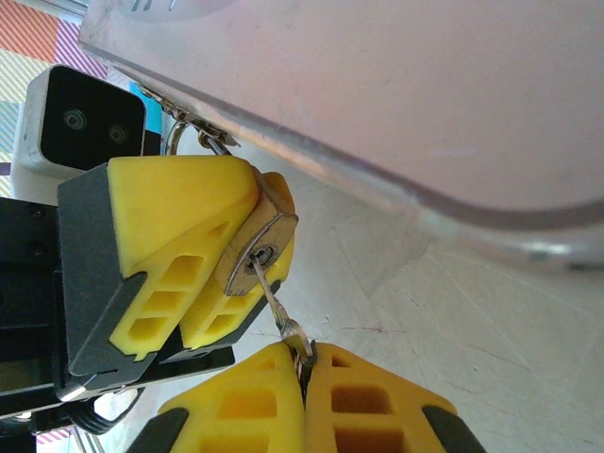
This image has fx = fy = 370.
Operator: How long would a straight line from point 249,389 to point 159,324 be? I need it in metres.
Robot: 0.048 metres or so.
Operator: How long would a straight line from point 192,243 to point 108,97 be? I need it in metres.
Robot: 0.108 metres or so.
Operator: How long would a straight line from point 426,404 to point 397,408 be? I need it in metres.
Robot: 0.005 metres or so.
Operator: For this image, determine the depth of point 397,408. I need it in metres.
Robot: About 0.063 metres.
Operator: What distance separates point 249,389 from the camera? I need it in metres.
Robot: Looks like 0.071 metres.
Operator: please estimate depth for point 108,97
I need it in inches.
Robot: It's roughly 6.4 inches from the lens.
